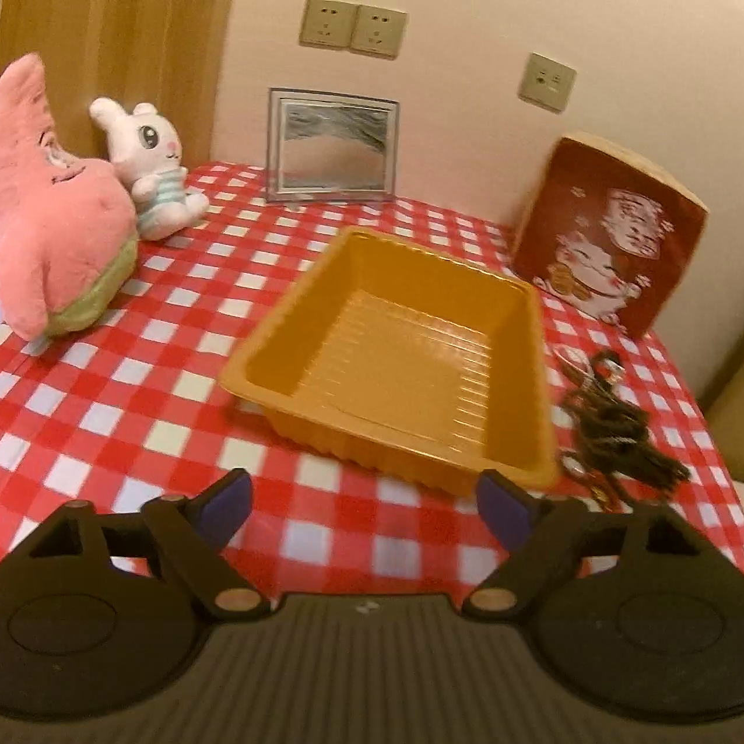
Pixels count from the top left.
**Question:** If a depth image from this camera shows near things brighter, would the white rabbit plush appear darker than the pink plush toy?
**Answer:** yes

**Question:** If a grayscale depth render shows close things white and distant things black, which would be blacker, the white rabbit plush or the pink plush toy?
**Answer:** the white rabbit plush

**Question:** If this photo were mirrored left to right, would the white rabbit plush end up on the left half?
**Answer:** no

